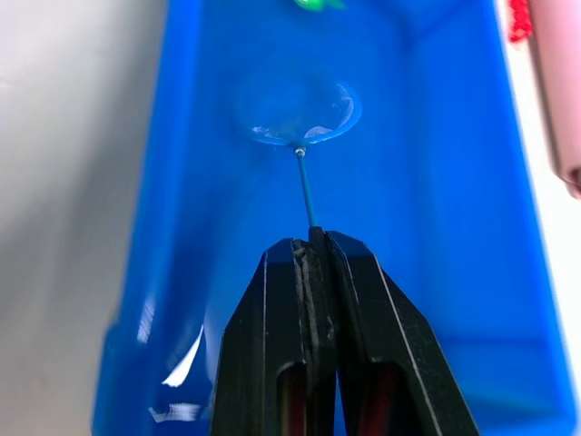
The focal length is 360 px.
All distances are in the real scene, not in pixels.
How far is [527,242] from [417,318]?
0.14 m

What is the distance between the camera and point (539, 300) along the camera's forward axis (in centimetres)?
16.2

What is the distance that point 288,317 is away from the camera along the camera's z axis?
60mm

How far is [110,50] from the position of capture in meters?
0.17

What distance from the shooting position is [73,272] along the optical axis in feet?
0.45

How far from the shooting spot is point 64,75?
15.7 centimetres

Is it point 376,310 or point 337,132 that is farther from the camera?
point 337,132

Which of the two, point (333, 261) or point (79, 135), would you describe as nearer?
point (333, 261)

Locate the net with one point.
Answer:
(300, 113)

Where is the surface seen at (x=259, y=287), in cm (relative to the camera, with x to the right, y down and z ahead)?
(-0.6, 1.3, 6.7)

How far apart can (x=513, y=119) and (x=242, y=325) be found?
187mm

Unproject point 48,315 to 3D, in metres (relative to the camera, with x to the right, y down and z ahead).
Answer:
(-0.090, 0.037, 0.131)

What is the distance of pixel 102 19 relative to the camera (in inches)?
6.65

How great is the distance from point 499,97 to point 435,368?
0.598 feet

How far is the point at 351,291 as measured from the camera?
0.07 metres

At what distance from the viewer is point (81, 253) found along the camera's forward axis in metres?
0.14
